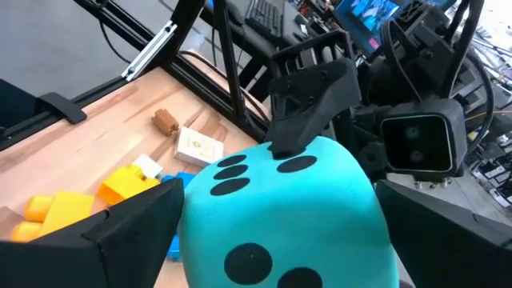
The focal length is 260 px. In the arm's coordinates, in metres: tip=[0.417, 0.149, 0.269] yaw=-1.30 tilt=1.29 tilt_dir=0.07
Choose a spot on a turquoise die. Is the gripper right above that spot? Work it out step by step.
Turquoise die: pixel (283, 228)
Going straight down, the gripper lands at: (280, 189)
Gap right in the image ≈ -0.004 m
Gap up in the image ≈ -0.023 m
Image right, in the arm's axes = (cos(yaw), sin(yaw)) = (cos(-1.30), sin(-1.30)) = (0.267, -0.964)
Image up, in the arm's axes = (-sin(yaw), cos(yaw)) = (0.964, 0.267)
Move = gap right × image right + gap up × image up = -0.004 × (0.267, -0.964) + (-0.023) × (0.964, 0.267) = (-0.023, -0.002) m
Target = tip + move = (0.417, 0.149) + (-0.023, -0.002) = (0.394, 0.147) m
Length of the move = √((-0.023)² + (-0.002)²) = 0.023 m
Lined up (within 0.02 m)? 0.023 ≥ 0.02, so no
